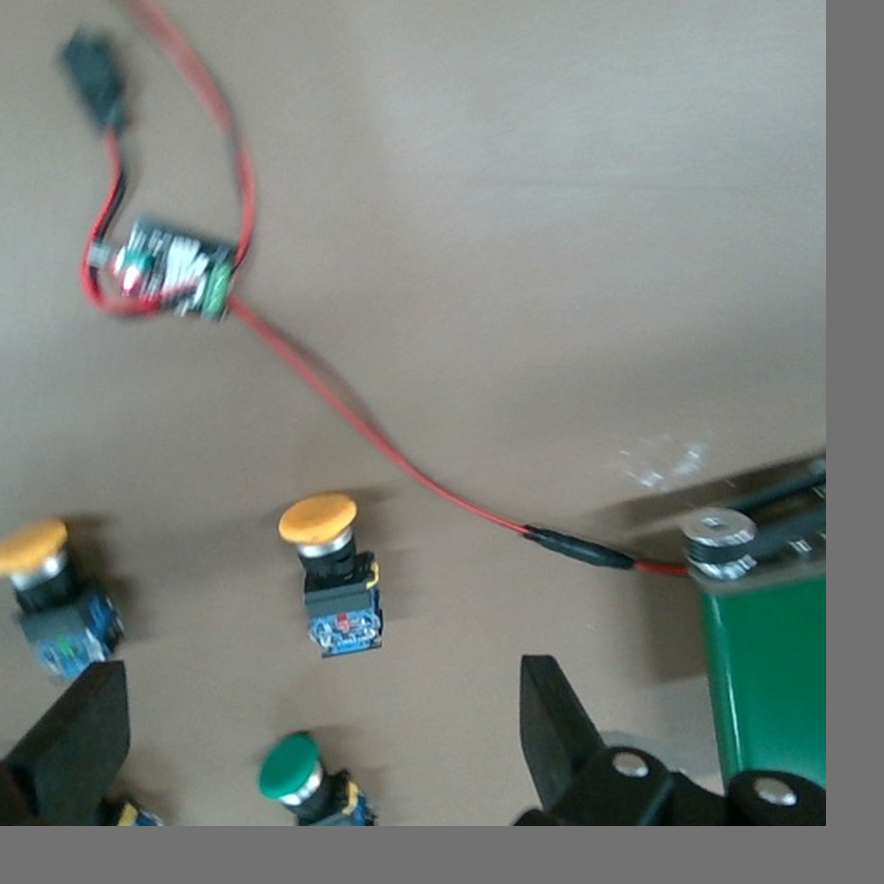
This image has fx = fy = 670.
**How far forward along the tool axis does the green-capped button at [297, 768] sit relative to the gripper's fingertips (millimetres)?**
189 mm.

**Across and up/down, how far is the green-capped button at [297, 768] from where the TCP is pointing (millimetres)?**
30 mm left / 147 mm down.

